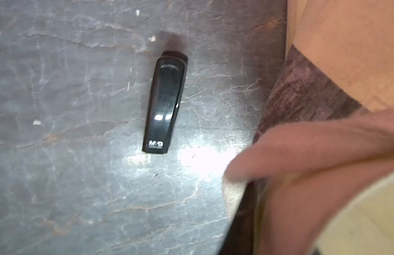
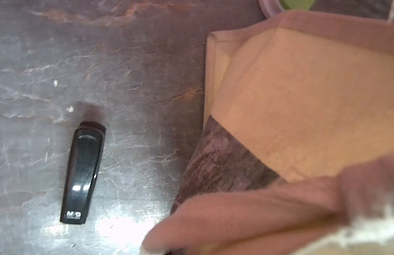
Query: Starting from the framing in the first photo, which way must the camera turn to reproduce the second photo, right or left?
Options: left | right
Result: right
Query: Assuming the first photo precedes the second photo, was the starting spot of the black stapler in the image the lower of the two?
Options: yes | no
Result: no
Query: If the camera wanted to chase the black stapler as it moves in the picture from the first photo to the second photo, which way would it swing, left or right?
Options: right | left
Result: left
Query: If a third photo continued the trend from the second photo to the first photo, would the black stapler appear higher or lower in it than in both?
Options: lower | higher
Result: higher
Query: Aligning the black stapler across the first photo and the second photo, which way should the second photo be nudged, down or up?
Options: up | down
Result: up
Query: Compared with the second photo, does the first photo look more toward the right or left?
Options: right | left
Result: left
